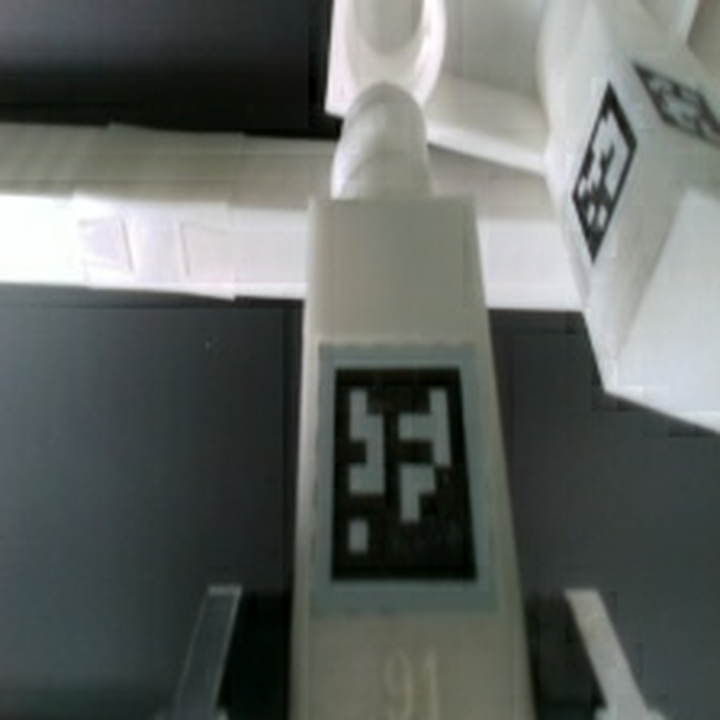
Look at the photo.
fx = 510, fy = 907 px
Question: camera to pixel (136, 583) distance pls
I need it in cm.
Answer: About 29cm.

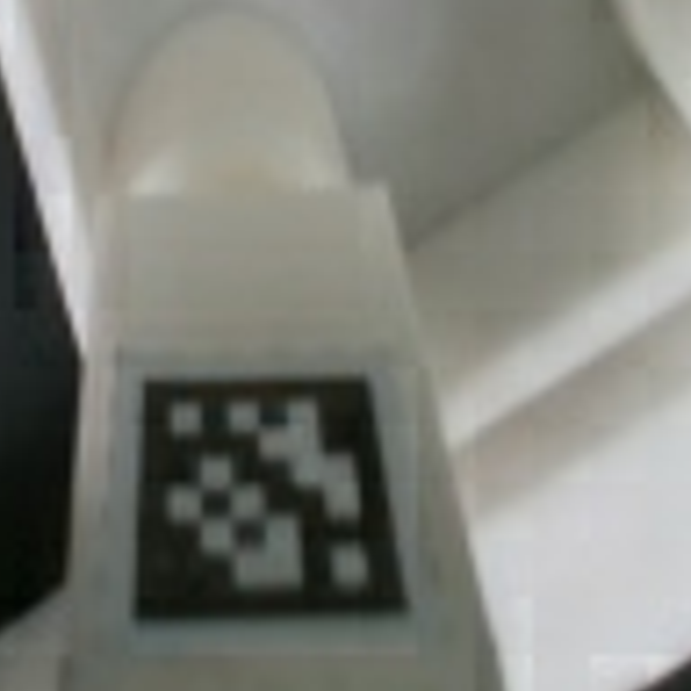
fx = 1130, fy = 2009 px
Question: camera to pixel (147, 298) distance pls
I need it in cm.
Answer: About 9cm.

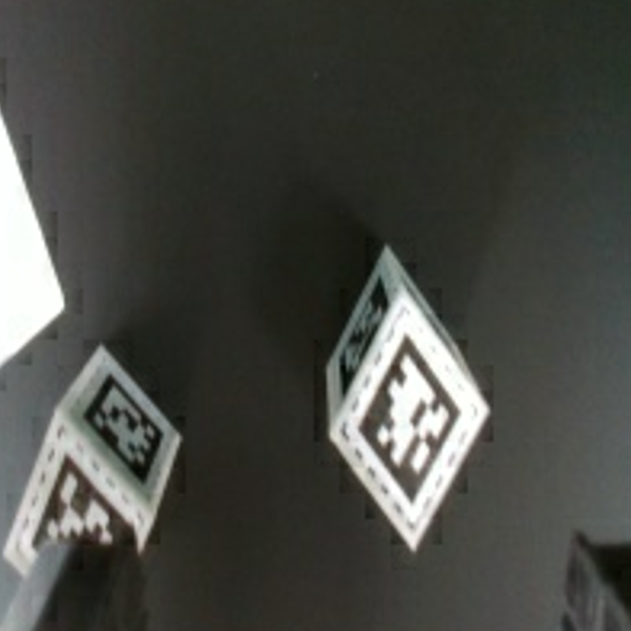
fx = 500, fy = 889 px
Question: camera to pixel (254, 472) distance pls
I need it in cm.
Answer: About 17cm.

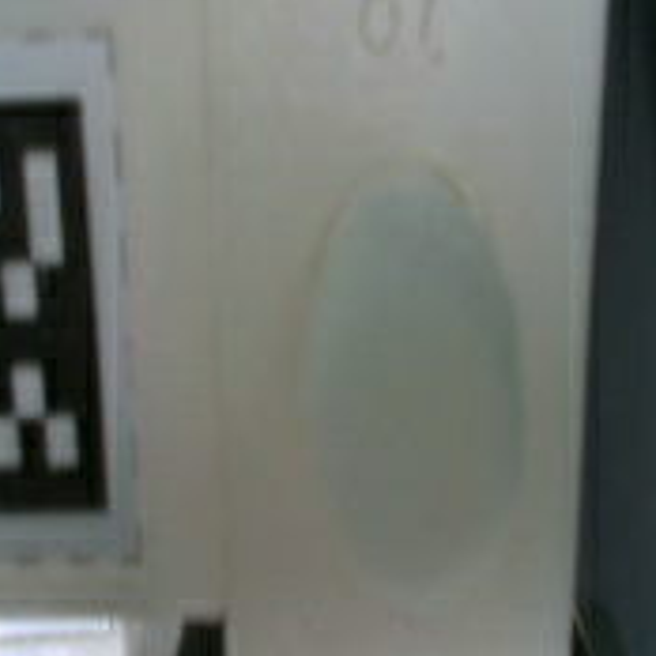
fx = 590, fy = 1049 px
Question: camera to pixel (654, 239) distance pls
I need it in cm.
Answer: About 16cm.

